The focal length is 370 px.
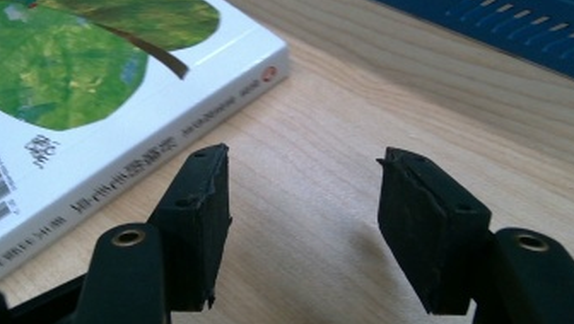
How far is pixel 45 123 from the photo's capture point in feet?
0.408

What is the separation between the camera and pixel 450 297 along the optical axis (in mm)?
75

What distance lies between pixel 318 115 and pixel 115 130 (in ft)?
0.238

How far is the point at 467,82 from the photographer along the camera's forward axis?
0.484 feet

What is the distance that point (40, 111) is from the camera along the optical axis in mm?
127

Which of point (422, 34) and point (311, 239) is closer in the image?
point (311, 239)

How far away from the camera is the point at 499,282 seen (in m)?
0.064

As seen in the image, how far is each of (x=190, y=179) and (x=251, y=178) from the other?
4.9 cm

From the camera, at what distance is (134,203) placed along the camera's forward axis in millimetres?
125

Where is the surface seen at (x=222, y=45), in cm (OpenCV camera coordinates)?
(-2.5, -4.5, 14.1)

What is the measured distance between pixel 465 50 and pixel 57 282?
173 millimetres

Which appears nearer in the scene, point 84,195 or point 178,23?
point 84,195

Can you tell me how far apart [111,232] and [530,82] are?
0.156m

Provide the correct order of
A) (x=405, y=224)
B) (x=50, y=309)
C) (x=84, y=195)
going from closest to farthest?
1. (x=50, y=309)
2. (x=405, y=224)
3. (x=84, y=195)

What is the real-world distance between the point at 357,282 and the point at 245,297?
34 millimetres

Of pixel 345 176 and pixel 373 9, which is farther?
pixel 373 9

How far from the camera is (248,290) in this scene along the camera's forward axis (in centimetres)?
11.0

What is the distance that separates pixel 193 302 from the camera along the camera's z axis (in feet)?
0.244

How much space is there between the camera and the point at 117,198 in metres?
0.126

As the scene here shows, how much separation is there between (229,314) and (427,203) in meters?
0.065

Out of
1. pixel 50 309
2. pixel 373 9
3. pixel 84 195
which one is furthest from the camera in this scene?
pixel 373 9

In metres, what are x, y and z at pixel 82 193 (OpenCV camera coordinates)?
(-0.065, 0.010, 0.116)

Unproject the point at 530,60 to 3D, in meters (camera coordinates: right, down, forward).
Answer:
(0.097, -0.041, 0.151)
